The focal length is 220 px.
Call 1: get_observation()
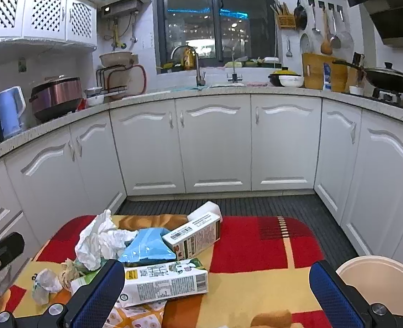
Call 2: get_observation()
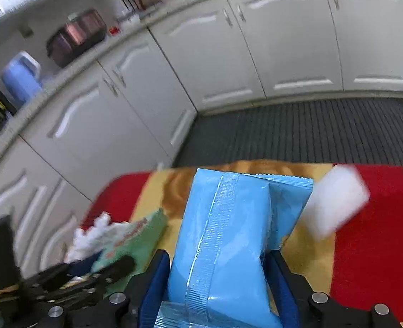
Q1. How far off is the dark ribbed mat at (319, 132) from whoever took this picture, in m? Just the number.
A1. 0.93

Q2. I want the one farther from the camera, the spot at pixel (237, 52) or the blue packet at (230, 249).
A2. spot at pixel (237, 52)

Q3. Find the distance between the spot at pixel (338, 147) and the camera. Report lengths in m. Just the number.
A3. 0.83

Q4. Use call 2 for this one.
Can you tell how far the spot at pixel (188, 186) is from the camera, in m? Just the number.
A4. 0.28

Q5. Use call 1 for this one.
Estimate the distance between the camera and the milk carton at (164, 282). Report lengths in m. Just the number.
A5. 0.24

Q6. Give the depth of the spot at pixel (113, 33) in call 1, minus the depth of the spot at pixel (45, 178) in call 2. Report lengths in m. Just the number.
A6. 1.07

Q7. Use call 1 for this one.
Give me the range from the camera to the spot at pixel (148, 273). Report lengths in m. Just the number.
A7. 0.25

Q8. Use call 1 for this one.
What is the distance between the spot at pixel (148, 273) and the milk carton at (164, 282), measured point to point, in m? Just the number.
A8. 0.03

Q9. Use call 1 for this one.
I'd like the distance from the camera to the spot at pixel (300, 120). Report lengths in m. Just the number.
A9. 1.28

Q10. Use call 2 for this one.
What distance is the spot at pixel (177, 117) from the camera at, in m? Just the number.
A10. 1.23

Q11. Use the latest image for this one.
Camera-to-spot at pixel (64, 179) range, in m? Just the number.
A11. 0.61

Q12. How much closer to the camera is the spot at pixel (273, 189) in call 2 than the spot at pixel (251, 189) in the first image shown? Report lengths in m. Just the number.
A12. 1.37

